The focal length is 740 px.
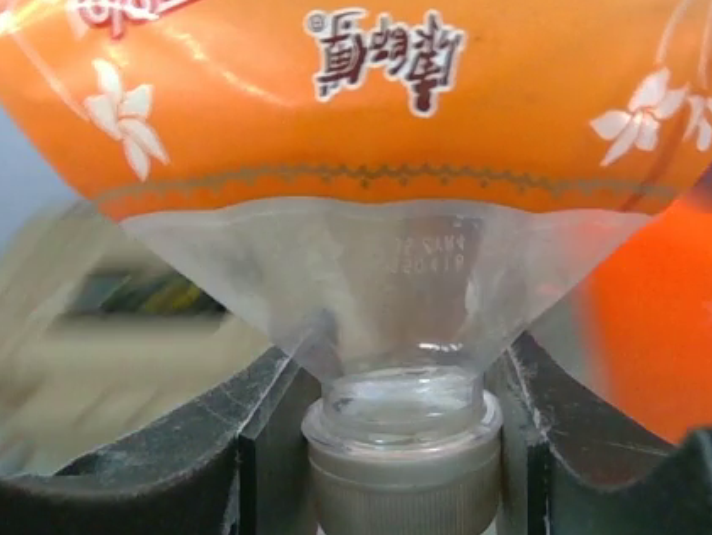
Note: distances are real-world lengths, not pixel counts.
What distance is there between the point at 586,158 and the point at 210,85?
0.04 meters

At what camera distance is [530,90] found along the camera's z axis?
0.07 meters

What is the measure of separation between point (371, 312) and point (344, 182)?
0.063ft

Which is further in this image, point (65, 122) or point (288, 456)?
point (288, 456)

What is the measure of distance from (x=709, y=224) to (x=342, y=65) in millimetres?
284

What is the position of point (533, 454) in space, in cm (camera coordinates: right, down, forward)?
(1.9, 2.0, 7.7)

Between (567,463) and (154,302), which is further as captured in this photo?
(154,302)

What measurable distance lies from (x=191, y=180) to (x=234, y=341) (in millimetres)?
500

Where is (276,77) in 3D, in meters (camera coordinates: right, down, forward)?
(-0.008, -0.019, 0.074)

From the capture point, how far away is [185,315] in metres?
0.61

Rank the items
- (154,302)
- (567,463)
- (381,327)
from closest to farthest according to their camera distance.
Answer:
(567,463) → (381,327) → (154,302)

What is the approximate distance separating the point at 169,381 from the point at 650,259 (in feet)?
1.25

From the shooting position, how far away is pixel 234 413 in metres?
0.09

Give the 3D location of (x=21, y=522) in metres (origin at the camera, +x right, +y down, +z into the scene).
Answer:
(-0.020, 0.015, 0.047)

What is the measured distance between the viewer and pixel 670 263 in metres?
0.37

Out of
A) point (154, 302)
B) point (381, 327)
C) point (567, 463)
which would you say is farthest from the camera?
point (154, 302)

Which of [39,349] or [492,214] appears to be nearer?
[492,214]

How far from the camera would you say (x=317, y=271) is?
0.09 metres

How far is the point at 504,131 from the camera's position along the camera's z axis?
0.07 m

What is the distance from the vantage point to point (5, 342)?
0.65 meters

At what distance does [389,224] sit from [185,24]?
0.096 feet

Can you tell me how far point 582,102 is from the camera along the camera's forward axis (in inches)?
2.89

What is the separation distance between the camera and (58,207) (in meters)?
0.77
